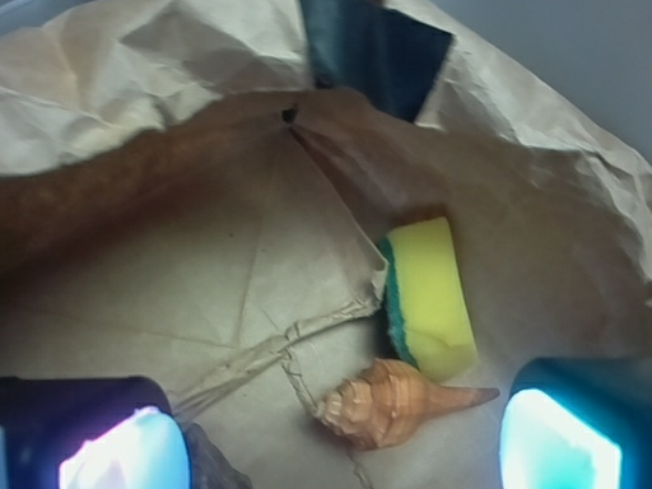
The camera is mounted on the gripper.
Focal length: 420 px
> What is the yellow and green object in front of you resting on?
It is resting on crumpled brown paper.
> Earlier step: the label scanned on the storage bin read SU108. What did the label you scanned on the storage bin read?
The label on the storage bin read SU108.
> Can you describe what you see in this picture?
Between your two glowing gripper fingers, a spiral seashell and a yellow sponge with a green side lie on creased brown paper.
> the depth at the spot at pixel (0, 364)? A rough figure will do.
About 14 centimeters.
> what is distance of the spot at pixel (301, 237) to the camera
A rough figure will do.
About 18 centimeters.
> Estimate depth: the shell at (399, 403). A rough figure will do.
About 14 centimeters.
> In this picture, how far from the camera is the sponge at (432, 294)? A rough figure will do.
About 16 centimeters.
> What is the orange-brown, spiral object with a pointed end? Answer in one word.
Shell
